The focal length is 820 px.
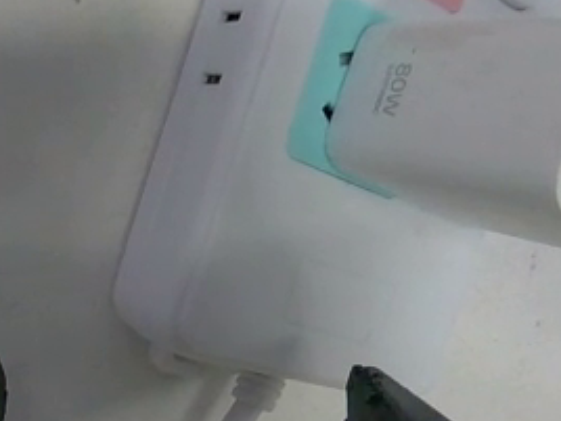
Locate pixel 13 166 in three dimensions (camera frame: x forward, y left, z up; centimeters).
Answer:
(16.2, 5.4, 0.9)

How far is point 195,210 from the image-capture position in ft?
0.528

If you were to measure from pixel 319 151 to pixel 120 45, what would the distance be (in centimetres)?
4.7

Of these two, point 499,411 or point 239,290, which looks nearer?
point 239,290

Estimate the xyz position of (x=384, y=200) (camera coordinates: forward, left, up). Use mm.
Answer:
(182, -22, 2)

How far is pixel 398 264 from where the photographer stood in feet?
0.614

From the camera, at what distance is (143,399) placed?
18.8 cm

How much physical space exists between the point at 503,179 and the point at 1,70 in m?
0.095

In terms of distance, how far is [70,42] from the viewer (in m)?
0.165

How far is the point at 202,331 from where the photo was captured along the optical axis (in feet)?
0.530

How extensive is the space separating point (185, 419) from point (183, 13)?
0.095 metres

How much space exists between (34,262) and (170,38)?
0.184 feet

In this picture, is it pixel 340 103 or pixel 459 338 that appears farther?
pixel 459 338

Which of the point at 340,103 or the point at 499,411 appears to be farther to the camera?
the point at 499,411

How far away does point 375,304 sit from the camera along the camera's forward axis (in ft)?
0.605

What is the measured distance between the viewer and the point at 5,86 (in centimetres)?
15.9

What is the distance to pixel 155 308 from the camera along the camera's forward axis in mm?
162

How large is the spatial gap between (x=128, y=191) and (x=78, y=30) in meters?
0.035

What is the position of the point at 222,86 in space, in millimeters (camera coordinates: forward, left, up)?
(166, 12, 24)

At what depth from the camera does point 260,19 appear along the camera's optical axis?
0.534 feet
